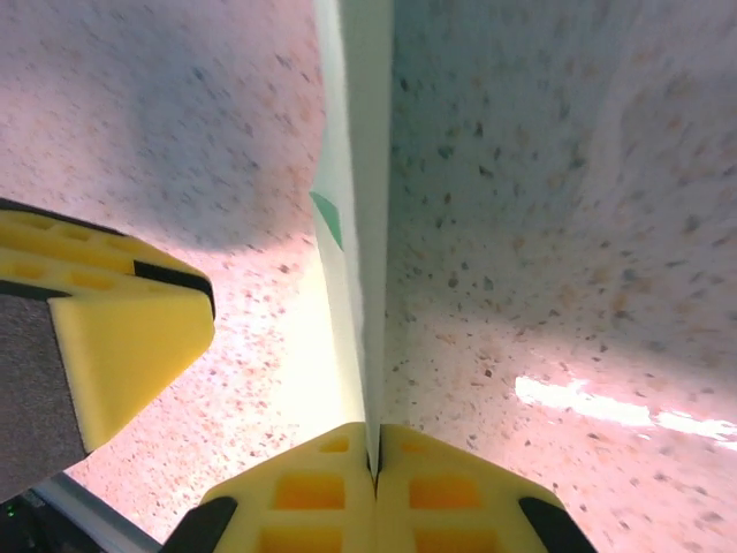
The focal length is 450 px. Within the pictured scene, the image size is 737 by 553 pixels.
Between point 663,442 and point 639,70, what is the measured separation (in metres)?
0.084

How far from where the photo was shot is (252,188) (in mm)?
157

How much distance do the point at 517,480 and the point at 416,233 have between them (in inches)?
2.97

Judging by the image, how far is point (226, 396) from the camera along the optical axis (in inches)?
7.78

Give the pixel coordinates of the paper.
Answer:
(364, 230)

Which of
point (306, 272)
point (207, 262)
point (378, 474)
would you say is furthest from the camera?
point (207, 262)

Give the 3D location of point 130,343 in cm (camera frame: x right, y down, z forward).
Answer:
(-5.2, 1.4, 9.8)

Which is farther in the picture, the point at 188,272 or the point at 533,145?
the point at 188,272

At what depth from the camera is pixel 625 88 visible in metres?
0.093

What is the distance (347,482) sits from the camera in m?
0.067

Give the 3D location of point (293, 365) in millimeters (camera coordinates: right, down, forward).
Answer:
(-29, 32, 169)

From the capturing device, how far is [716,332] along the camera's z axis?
9.5cm

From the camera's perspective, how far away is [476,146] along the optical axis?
0.112m

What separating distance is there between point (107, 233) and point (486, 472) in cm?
12.8

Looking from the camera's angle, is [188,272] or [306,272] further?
[306,272]

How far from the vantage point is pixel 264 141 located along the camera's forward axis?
0.489 ft

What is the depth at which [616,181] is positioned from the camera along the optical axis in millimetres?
98

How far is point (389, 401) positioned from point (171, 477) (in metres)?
0.166
